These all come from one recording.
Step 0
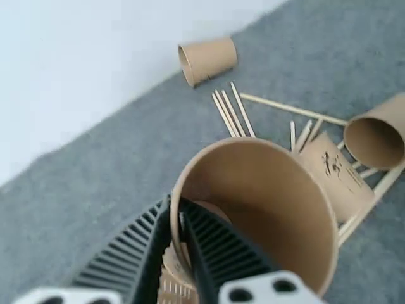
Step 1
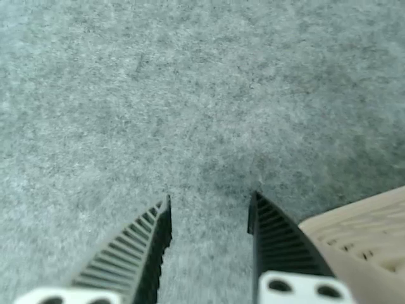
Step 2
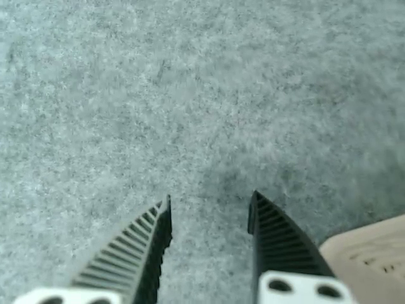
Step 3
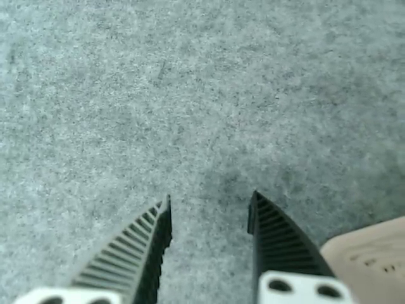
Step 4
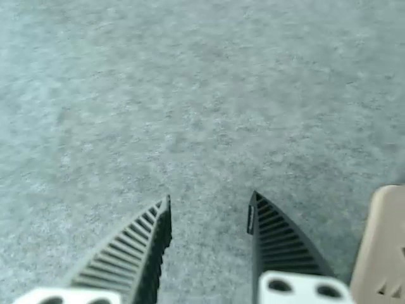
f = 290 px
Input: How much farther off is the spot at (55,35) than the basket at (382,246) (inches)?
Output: 2 inches
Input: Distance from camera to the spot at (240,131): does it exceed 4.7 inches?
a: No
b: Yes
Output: b
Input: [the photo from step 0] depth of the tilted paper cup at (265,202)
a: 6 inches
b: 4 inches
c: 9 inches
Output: a
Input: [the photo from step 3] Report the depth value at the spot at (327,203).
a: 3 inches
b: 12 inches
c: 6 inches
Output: c
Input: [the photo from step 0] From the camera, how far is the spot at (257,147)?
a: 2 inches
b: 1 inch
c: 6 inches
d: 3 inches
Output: c
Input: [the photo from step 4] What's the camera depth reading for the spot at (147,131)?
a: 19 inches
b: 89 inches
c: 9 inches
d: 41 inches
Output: c
